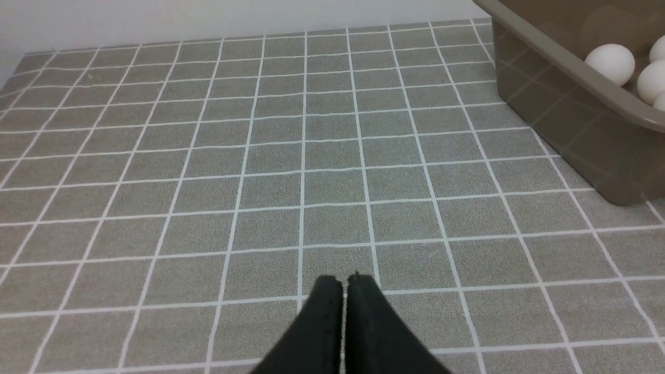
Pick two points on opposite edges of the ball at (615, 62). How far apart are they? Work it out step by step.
True size: about 3.5 cm
Opposite edges: (595, 48), (632, 73)
Size in the image = sqrt((632 - 595)^2 + (73 - 48)^2) = 45 px
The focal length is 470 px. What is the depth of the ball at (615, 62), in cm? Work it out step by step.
Distance = focal length * true size / size in the image = 470 * 3.5 / 45 = 36.6 cm
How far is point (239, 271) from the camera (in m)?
0.29
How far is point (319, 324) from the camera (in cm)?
8.9
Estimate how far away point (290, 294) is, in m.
0.28
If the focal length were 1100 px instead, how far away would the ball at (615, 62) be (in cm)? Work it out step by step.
Distance = focal length * true size / size in the image = 1100 * 3.5 / 45 = 85.6 cm
